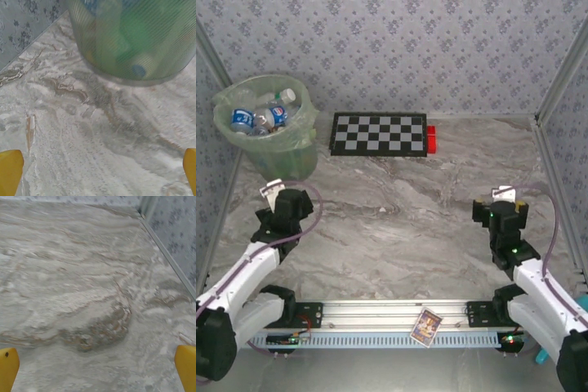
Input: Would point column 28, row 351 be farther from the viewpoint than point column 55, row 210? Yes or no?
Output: No.
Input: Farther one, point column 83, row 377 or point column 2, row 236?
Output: Point column 2, row 236.
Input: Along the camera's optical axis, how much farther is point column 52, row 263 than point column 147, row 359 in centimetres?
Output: 8.1 cm.
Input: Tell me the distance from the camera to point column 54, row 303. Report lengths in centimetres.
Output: 24.2 cm.
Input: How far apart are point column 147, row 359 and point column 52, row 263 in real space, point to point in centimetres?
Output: 22.4 cm.
